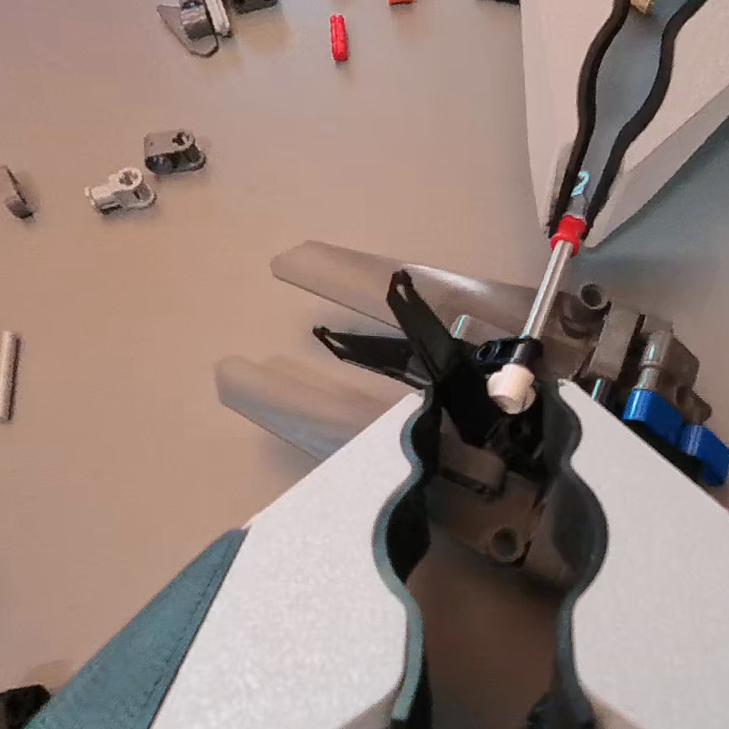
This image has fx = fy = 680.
The camera sees point x=341, y=631 at a depth of 7.6 cm.
Along the camera's viewing axis, point x=579, y=626 is 7.1 cm out.
Depth comparison of point x=360, y=555 and point x=211, y=40: the farther is point x=211, y=40.
From point x=360, y=555 to point x=579, y=626 it is 3.0 cm.
Between point x=108, y=190 and point x=341, y=631, the distance is 16.6 cm.
The camera is separated from point x=108, y=190 by 21.0 cm.
Point x=364, y=305 and point x=211, y=40 are 11.8 cm apart.
